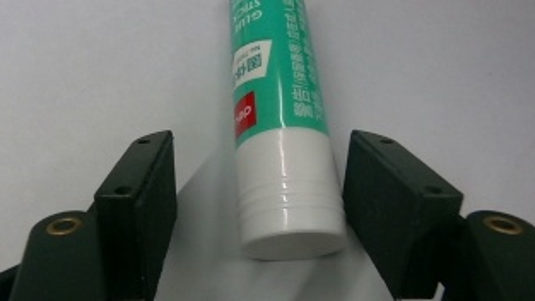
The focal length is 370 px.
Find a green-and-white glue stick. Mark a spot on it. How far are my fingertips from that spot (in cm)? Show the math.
Where the fingertips would meet: pixel (252, 162), depth ≈ 10.8 cm
Green-and-white glue stick: pixel (281, 117), depth ≈ 9.0 cm
Ahead = object depth − fingertip depth = 9.0 − 10.8 = -1.8 cm
Right of the fingertips ≈ 0.6 cm
Down from the fingertips ≈ -1.0 cm
Distance = √(ahead² + right² + down²) = √((-1.8)² + 0.6² + (-1.0)²) = 2.1 cm
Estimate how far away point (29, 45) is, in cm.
13.3
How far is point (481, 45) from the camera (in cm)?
13.4
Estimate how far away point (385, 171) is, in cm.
7.6
